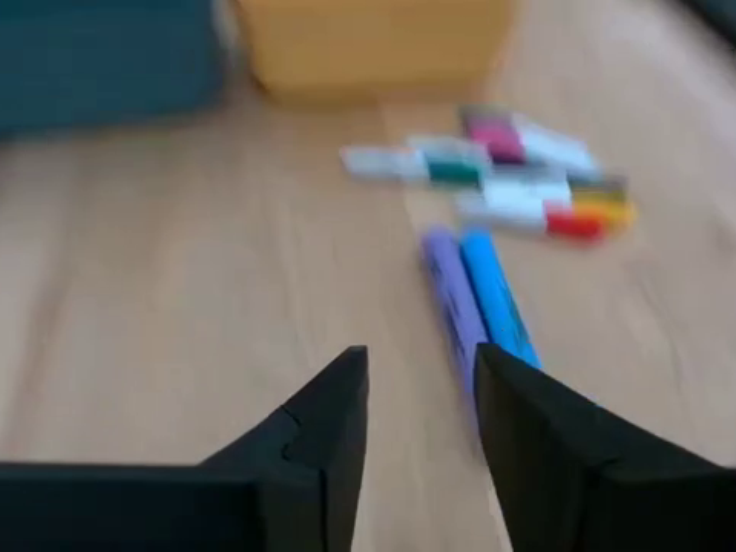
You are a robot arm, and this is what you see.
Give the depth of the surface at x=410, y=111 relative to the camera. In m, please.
It's 0.351 meters away.
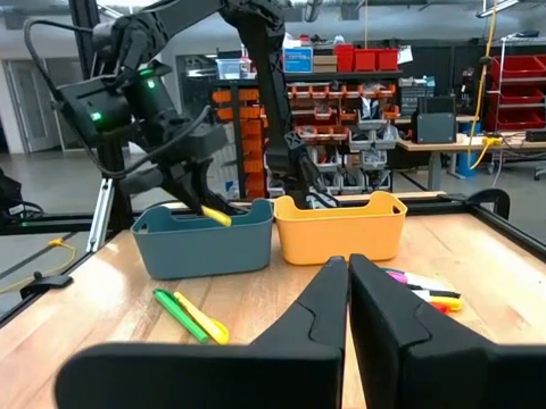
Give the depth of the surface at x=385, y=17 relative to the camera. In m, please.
It's 4.700 meters away.
